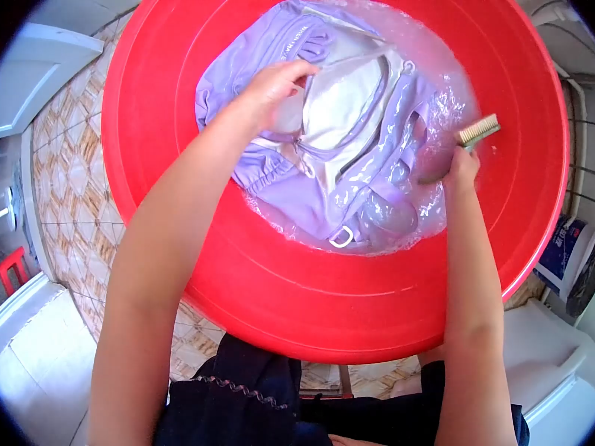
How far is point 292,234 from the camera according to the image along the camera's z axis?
0.422 metres

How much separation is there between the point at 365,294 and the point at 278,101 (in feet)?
1.004

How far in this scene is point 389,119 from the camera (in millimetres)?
343

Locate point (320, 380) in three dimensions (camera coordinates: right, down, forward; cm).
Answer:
(6.9, 49.2, 59.0)

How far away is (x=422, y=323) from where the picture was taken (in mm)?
282

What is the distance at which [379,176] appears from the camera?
1.243 feet

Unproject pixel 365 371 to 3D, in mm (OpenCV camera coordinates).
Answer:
(207, 456, 570)

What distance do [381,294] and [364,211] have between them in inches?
6.03

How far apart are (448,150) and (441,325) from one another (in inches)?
13.06

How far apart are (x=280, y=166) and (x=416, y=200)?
26.1cm

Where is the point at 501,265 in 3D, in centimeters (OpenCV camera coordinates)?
(34.4, 6.9, 26.6)

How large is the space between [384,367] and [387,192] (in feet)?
1.783

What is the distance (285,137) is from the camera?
0.310 metres

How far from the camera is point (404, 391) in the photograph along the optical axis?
530mm

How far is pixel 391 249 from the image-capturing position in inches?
16.43

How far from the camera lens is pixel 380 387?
1.987ft

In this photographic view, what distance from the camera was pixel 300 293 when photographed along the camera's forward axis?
0.330 m
